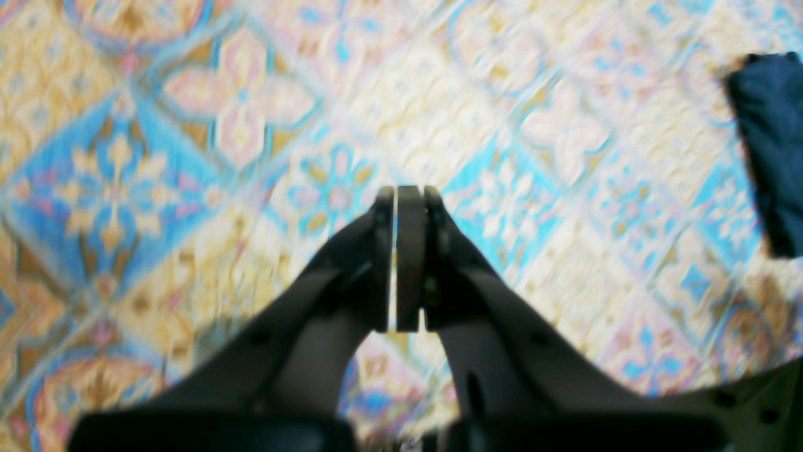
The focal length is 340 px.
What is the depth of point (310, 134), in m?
0.22
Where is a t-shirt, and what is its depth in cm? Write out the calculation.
Position in the image: (772, 151)
Endpoints: (764, 54), (764, 231)
Size in pixels = 231 − 54 = 177 px
True size ≈ 18.6 cm
Distance = focal length × true size / size in pixels = 340 × 18.6 / 177 = 35.7 cm
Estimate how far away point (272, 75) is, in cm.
21.8
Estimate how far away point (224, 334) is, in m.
0.19
